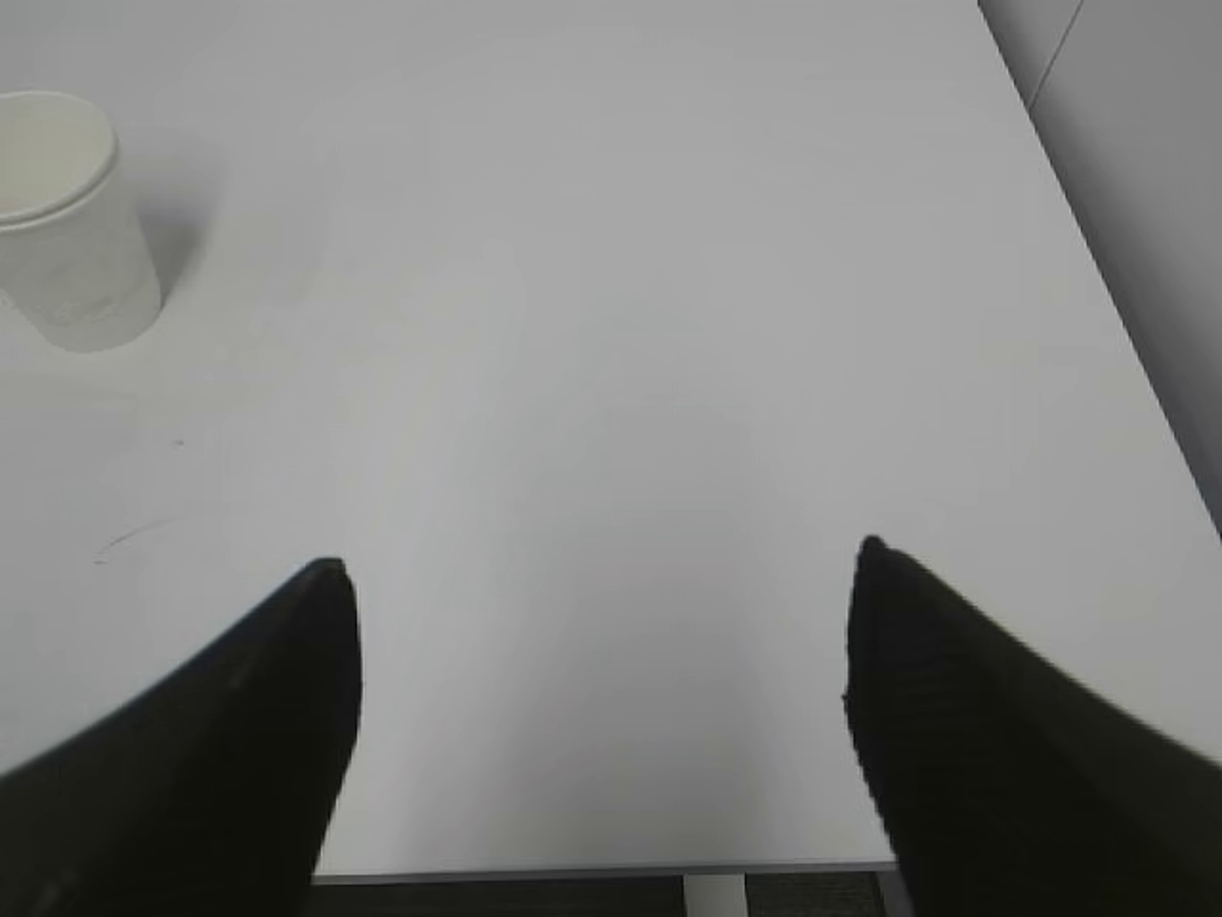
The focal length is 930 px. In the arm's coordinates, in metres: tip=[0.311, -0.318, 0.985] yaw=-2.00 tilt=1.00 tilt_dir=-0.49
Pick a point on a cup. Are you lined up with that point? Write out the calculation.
Cup: at (67, 218)
Going straight down, the gripper lands at: (541, 869)
Gap right in the image ≈ -0.183 m
Gap up in the image ≈ 0.215 m
Image right, in the arm's axes = (cos(yaw), sin(yaw)) = (cos(-2.00), sin(-2.00)) = (-0.416, -0.909)
Image up, in the arm's axes = (-sin(yaw), cos(yaw)) = (0.909, -0.416)
Move = gap right × image right + gap up × image up = -0.183 × (-0.416, -0.909) + 0.215 × (0.909, -0.416) = (0.272, 0.077) m
New position = tip + move = (0.311, -0.318) + (0.272, 0.077) = (0.583, -0.241) m
Length of the move = √(0.272² + 0.077²) = 0.283 m
Lined up (within 0.02 m)? 0.283 ≥ 0.02, so no
